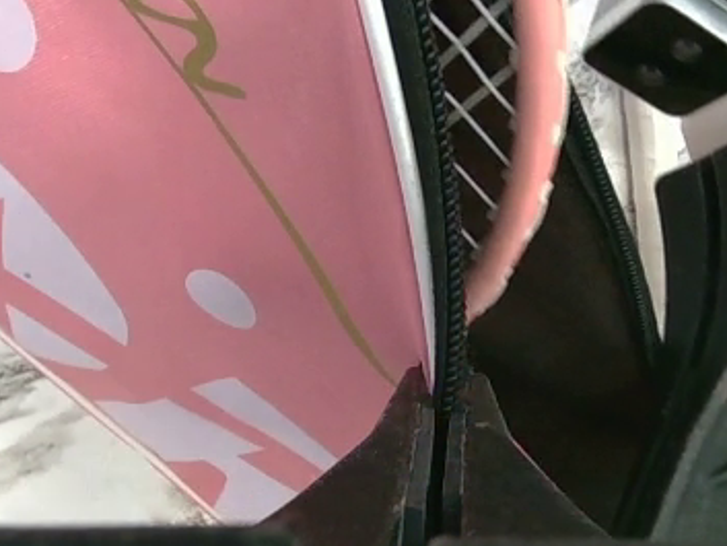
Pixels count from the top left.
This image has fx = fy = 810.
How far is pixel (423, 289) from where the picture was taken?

Roughly 11.9 cm.

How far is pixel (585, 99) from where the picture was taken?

Roughly 42.5 cm.

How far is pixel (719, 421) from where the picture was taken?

Roughly 17.9 cm.

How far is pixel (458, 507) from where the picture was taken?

Roughly 8.5 cm.

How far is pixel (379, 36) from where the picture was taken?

Roughly 10.5 cm.

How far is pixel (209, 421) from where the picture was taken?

Roughly 24.0 cm.

